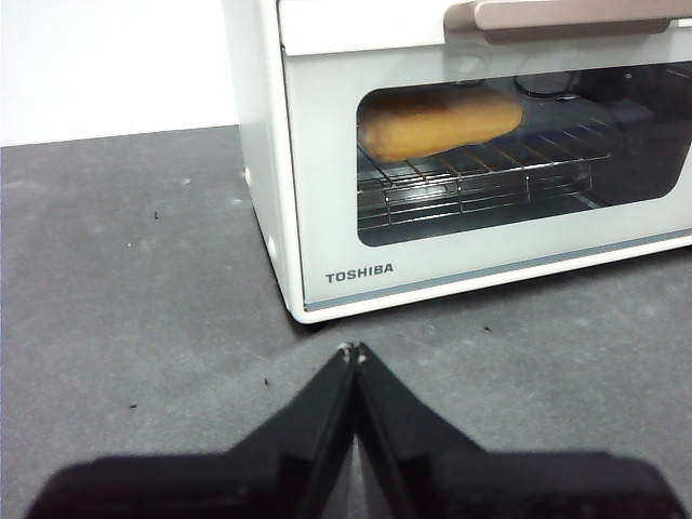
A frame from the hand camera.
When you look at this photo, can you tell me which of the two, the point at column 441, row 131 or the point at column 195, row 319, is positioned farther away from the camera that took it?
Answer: The point at column 195, row 319.
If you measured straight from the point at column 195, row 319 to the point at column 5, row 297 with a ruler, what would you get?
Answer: 14.7 cm.
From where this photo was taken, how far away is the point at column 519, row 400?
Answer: 27.5 cm.
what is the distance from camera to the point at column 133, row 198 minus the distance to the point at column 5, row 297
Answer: 13.8 cm.
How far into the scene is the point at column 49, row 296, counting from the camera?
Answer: 35.8 cm.
